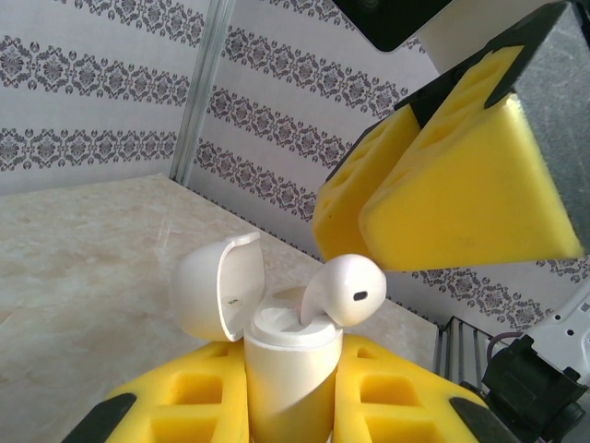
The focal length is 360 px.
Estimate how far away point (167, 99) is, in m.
0.81
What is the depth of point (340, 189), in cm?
11.1
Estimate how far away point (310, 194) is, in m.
0.82
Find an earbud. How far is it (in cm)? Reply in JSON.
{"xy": [347, 291], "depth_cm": 7.2}
